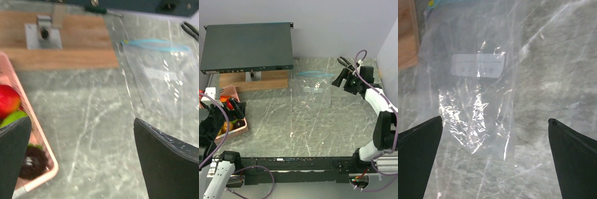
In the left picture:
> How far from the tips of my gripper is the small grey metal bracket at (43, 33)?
415 mm
